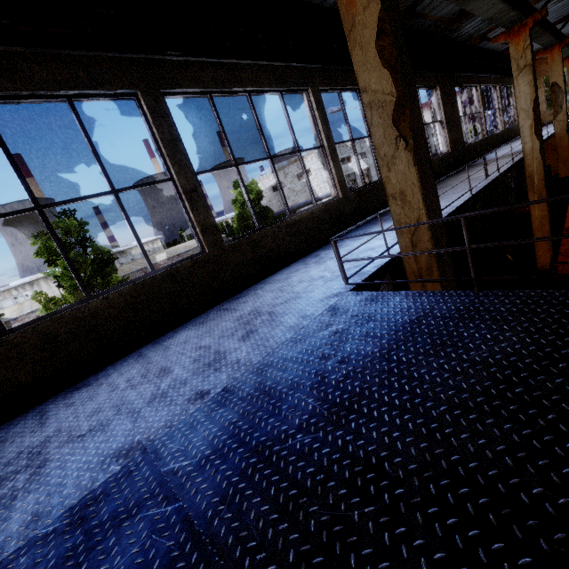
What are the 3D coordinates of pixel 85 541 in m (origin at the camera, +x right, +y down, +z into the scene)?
(-1.00, 1.30, 1.44)

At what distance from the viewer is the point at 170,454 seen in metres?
1.83

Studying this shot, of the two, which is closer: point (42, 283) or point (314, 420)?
point (314, 420)

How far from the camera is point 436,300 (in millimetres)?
2498

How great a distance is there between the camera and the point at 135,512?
4.91ft

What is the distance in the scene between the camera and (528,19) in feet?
26.6

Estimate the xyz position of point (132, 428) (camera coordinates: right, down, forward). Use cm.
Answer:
(-122, 115, 228)

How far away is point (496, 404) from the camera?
1.36m

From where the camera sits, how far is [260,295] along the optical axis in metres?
4.69

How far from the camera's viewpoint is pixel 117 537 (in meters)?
1.40

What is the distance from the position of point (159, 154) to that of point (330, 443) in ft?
15.8

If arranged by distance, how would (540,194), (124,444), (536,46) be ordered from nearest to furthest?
(124,444) < (540,194) < (536,46)

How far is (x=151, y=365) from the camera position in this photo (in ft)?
11.2

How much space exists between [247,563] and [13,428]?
136 inches

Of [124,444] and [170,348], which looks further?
[170,348]

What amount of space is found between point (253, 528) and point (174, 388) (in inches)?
67.5

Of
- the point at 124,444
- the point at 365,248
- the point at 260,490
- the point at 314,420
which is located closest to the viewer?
the point at 260,490

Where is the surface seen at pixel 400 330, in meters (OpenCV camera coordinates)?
(0.92, 0.36, 2.25)

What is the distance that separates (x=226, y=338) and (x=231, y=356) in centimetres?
57

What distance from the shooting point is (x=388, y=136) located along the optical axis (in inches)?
140

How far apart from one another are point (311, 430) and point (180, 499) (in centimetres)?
77

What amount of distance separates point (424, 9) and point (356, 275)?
1083cm

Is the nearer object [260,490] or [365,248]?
[260,490]
